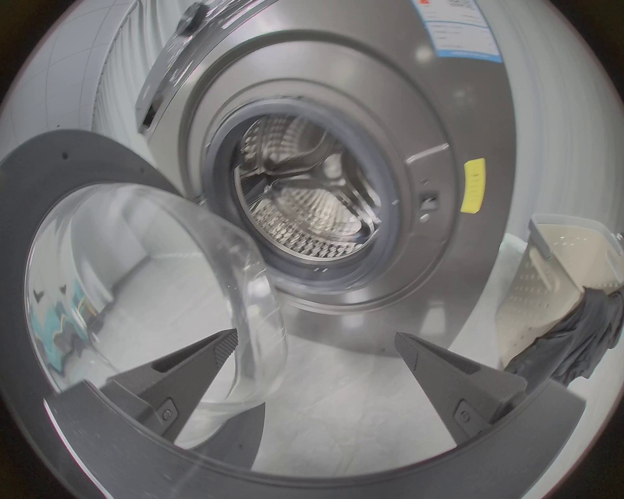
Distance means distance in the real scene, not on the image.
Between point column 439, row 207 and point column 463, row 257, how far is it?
about 7.8 cm
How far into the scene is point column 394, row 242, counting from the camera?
about 20.2 cm
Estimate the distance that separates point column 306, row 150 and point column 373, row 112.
about 35.9 cm
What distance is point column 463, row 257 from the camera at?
about 16.7 cm
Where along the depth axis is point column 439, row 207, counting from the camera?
about 15.2 cm
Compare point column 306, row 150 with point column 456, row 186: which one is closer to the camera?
point column 456, row 186
